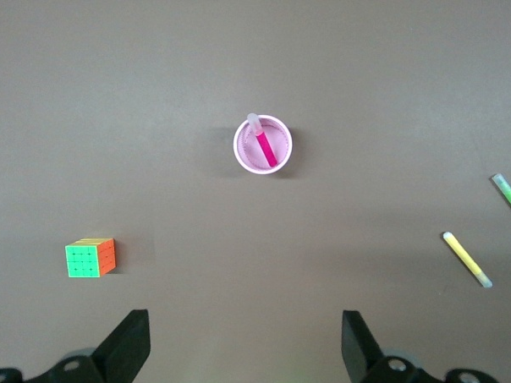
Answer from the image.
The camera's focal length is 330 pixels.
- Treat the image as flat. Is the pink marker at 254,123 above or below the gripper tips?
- above
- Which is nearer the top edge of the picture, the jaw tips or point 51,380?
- the jaw tips
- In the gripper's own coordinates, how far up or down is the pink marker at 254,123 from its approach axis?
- 15.9 cm up
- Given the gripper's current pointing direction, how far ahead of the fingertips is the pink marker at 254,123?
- 34.7 cm
